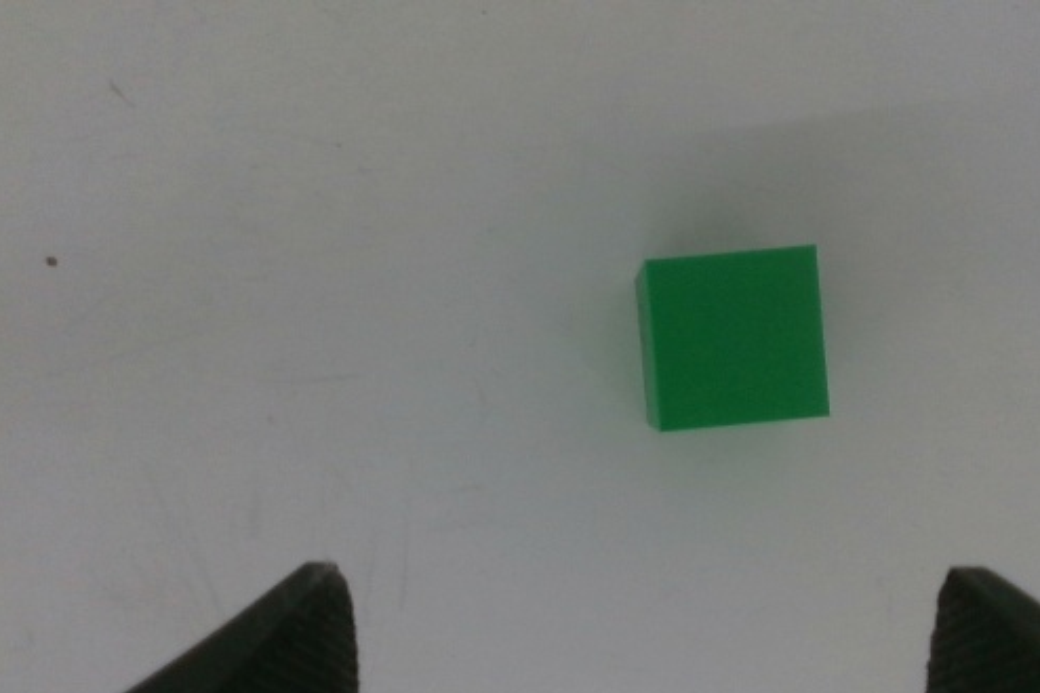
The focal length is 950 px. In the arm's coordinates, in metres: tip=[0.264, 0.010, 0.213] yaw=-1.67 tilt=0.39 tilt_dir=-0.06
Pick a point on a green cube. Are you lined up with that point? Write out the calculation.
Green cube: pixel (731, 314)
Going straight down, the gripper lands at: (621, 496)
Gap right in the image ≈ 0.030 m
Gap up in the image ≈ 0.055 m
Image right, in the arm's axes = (cos(yaw), sin(yaw)) = (cos(-1.67), sin(-1.67)) = (-0.099, -0.995)
Image up, in the arm's axes = (-sin(yaw), cos(yaw)) = (0.995, -0.099)
Move = gap right × image right + gap up × image up = 0.030 × (-0.099, -0.995) + 0.055 × (0.995, -0.099) = (0.052, -0.035) m
New position = tip + move = (0.264, 0.010) + (0.052, -0.035) = (0.316, -0.025) m
Distance to move = √(0.052² + (-0.035)²) = 0.063 m
Lined up (within 0.02 m)? 0.063 ≥ 0.02, so no
